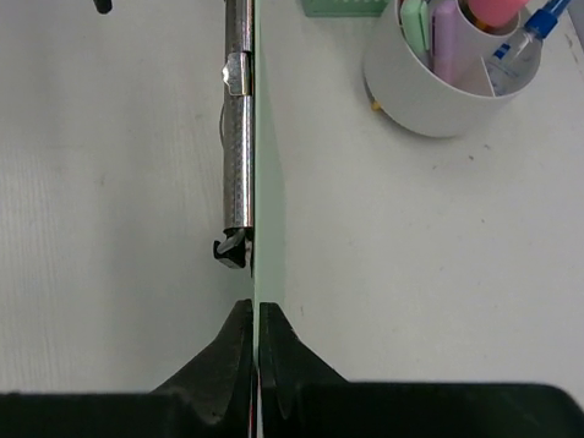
**Question:** From the camera's point of view, which is nearer: pixel 358,217 or pixel 78,319?
A: pixel 358,217
B: pixel 78,319
**Answer:** B

**Question:** please estimate depth for pixel 347,297
A: 17.0in
B: 9.1in
**Answer:** A

**Question:** Looking at this photo, what's the depth of pixel 386,58?
A: 17.7in
B: 9.5in
**Answer:** A

**Question:** What depth does the camera see pixel 387,332 at?
A: 34.6in
B: 17.0in
**Answer:** B

**Question:** Between pixel 320,208 and pixel 347,297, what's the distance?
A: 1.6in
B: 7.4in
C: 3.4in
**Answer:** C

**Question:** Pixel 358,217 is how far from pixel 78,319?
A: 1.4in
B: 10.3in
C: 5.4in
D: 2.8in
**Answer:** B

